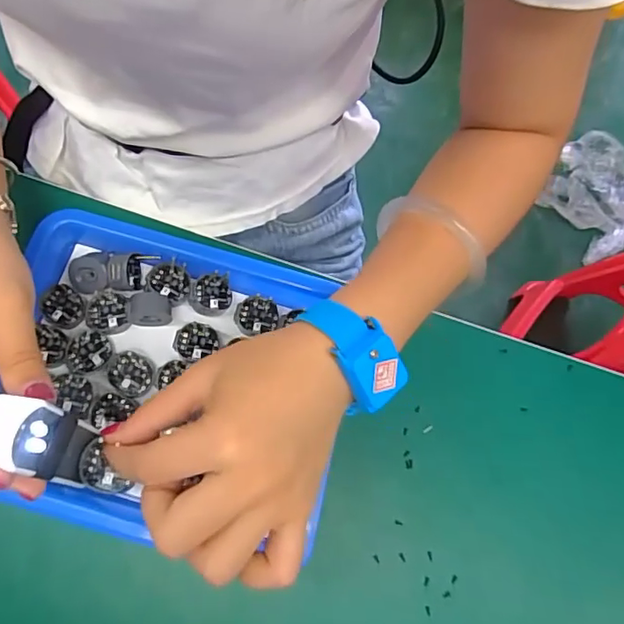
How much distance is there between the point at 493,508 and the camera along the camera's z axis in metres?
0.358

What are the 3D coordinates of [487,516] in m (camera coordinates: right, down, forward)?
(0.105, 0.122, 0.357)

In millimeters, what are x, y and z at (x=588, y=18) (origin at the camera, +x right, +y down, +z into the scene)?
(127, -137, 247)

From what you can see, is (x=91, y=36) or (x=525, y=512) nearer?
(x=91, y=36)

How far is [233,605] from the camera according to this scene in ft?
1.071

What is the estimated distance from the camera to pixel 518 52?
26.5cm

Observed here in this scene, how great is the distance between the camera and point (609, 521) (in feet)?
1.186

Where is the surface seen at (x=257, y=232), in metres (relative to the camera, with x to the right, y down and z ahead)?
(-0.046, -0.066, 0.431)

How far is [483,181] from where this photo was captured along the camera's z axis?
1.009 ft

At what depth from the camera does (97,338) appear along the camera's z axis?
0.334m

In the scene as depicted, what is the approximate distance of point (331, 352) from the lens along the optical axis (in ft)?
0.844

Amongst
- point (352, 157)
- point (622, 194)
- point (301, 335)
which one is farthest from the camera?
point (622, 194)

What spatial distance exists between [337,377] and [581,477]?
0.202 metres

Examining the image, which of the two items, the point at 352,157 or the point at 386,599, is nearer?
the point at 386,599

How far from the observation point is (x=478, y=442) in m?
0.370

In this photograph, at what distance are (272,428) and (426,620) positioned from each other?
0.180 meters

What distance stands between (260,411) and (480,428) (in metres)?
0.193

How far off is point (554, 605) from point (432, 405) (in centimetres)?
12.8

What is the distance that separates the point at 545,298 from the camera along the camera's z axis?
1033 mm

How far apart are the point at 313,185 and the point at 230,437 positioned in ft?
0.848

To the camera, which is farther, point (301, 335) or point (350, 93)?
point (350, 93)

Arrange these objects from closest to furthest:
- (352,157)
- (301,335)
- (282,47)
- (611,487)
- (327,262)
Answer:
(282,47), (301,335), (611,487), (352,157), (327,262)

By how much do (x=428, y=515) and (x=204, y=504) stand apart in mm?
177
